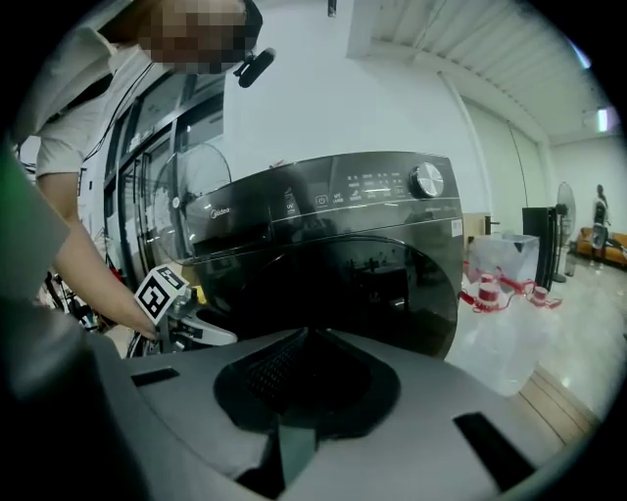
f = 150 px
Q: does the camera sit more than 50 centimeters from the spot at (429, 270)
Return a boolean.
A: false
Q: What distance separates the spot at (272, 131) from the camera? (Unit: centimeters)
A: 91.7 centimeters
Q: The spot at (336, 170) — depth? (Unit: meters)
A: 0.215 meters
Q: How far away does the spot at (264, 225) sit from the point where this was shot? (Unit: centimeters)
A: 23.5 centimeters
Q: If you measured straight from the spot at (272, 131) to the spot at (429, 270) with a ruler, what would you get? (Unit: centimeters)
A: 130.1 centimeters
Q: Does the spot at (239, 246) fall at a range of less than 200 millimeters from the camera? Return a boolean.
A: false
